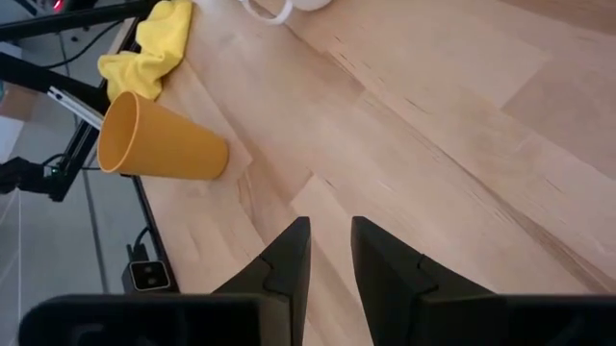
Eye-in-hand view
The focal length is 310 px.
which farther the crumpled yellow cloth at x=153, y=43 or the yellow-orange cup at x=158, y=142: The crumpled yellow cloth.
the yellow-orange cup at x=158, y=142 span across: 7.0 cm.
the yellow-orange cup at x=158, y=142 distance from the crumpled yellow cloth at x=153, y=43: 31.2 cm.
